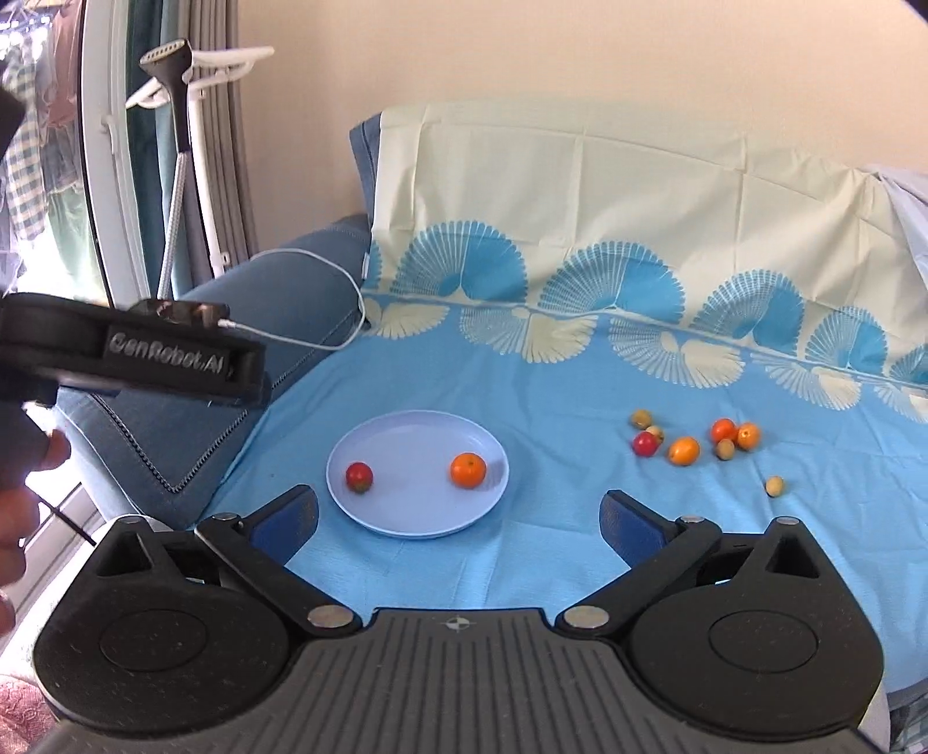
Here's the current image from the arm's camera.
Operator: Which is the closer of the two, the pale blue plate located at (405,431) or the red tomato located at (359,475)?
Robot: The red tomato.
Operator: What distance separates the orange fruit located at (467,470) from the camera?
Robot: 45.5 centimetres.
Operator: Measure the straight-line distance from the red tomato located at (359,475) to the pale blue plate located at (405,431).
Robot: 10.1 centimetres.
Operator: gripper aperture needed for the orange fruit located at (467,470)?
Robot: 4.0 centimetres.
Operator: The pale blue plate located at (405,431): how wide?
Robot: 19.7 centimetres.
